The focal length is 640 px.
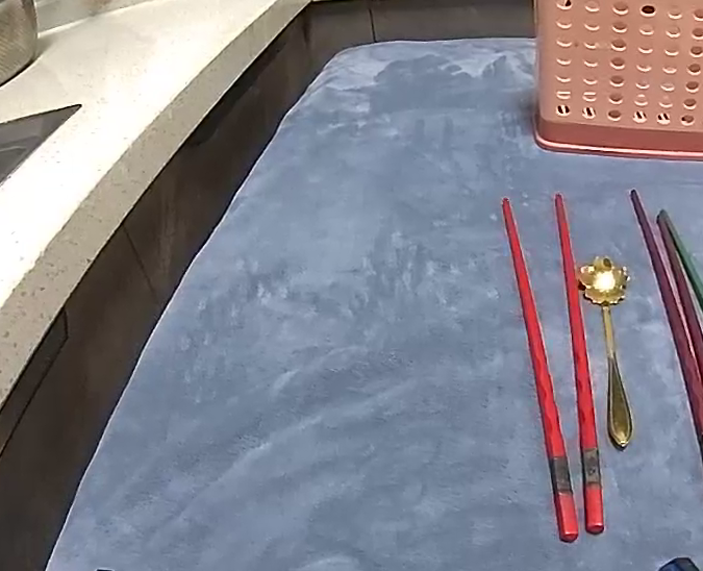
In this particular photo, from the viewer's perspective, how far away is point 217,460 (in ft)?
1.00

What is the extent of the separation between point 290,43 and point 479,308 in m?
0.55

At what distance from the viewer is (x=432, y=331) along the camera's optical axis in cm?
34.2

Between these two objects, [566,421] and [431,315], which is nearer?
[566,421]

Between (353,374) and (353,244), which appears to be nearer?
(353,374)

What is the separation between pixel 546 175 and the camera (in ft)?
1.44

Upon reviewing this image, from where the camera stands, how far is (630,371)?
0.983ft

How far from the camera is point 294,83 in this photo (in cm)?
80.8

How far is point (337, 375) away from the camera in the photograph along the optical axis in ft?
1.08

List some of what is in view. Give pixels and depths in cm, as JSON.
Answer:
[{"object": "pink perforated utensil holder", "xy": [654, 61], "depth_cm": 39.3}, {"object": "cloth-covered table", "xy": [345, 374], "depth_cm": 32.8}, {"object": "gold spoon", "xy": [609, 358], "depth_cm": 30.8}]

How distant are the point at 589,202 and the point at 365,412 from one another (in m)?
0.22

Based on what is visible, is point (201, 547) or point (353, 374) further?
point (353, 374)

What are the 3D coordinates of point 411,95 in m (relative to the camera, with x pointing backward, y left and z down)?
(-0.565, -0.053, -0.174)

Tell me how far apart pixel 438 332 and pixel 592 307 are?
0.09 meters

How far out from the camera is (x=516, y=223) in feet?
1.32

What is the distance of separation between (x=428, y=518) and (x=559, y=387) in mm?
95

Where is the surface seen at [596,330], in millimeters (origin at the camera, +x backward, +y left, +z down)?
(-323, -130, 22)

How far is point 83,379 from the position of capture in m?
0.40
